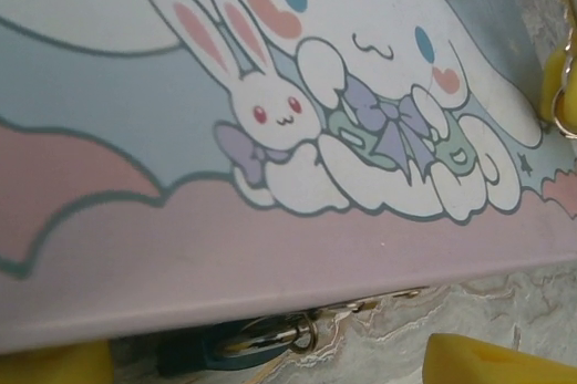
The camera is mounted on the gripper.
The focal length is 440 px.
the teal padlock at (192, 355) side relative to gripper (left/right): left
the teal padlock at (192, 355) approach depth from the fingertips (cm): 1.3
